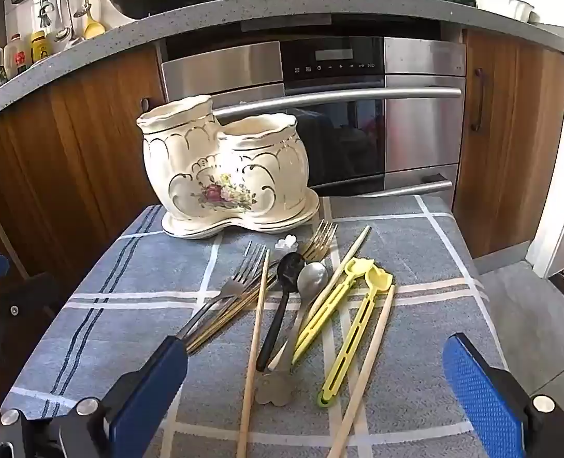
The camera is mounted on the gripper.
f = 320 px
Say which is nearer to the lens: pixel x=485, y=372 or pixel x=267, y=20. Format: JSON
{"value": "pixel x=485, y=372"}
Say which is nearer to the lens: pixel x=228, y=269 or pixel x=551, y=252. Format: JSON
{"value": "pixel x=228, y=269"}
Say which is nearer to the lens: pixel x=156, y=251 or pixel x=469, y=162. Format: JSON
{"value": "pixel x=156, y=251"}
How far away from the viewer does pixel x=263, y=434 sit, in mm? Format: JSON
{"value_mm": 167}
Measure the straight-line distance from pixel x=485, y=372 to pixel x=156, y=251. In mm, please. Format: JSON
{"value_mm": 352}
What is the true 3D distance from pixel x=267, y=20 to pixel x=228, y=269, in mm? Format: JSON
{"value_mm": 506}
